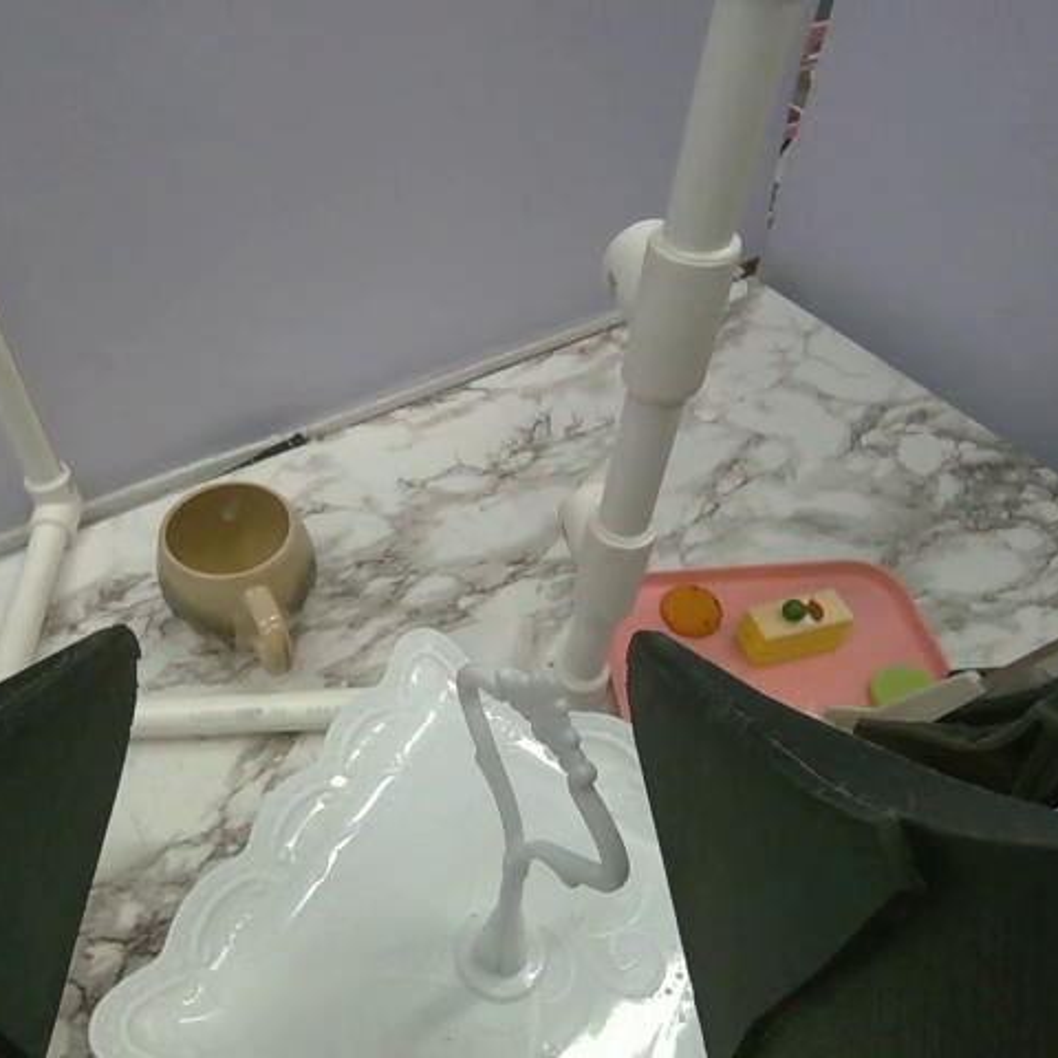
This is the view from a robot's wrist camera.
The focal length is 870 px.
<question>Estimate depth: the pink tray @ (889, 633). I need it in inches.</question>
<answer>23 in.</answer>
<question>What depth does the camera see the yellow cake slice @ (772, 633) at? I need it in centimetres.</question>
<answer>55 cm.</answer>
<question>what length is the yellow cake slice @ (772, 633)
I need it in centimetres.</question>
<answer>7 cm.</answer>
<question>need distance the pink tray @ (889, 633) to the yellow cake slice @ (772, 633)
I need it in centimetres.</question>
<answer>10 cm.</answer>
